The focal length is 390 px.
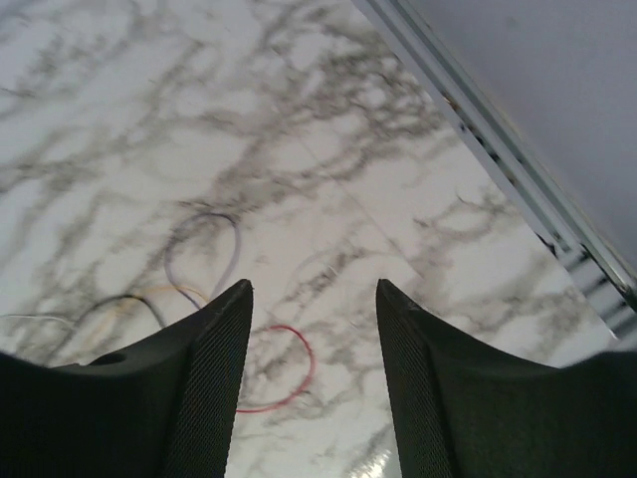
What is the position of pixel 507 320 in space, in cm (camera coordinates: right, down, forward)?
(18.7, 7.9, 38.8)

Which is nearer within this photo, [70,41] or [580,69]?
[580,69]

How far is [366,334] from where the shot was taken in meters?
0.40

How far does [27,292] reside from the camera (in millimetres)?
428

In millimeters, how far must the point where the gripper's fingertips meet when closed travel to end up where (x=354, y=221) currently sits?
273

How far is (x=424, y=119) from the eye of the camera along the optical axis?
43.1cm

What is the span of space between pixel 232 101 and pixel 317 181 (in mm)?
140

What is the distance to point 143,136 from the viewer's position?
45.0 centimetres

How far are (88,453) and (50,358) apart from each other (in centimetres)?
45.9

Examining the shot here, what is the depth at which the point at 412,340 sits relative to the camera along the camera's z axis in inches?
3.46

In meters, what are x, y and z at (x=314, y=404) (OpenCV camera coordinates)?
(-0.006, 0.163, 0.388)

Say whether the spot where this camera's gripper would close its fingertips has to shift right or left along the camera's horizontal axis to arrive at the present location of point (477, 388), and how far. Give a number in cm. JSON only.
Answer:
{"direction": "right", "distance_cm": 2.7}

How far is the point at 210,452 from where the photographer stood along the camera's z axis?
0.09m

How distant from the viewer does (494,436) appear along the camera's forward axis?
0.05 metres

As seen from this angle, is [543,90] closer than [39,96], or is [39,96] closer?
[543,90]

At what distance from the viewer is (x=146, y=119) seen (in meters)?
0.45

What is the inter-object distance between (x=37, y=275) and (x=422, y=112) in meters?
0.47

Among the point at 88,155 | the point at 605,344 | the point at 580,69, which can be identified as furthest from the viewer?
the point at 88,155

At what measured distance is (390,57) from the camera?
44.6cm

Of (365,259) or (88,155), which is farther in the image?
(88,155)

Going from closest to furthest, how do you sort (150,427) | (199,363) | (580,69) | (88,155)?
(150,427) → (199,363) → (580,69) → (88,155)

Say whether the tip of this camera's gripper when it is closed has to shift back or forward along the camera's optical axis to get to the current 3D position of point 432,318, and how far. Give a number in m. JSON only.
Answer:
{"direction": "back", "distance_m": 0.045}

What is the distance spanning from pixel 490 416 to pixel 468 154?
41.1 cm

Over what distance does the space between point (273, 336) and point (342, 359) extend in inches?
2.95

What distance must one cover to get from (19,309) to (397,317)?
47.9cm

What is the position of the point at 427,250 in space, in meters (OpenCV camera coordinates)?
(0.111, 0.010, 0.406)

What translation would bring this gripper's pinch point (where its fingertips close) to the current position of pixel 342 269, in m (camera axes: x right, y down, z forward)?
(0.029, 0.012, 0.260)
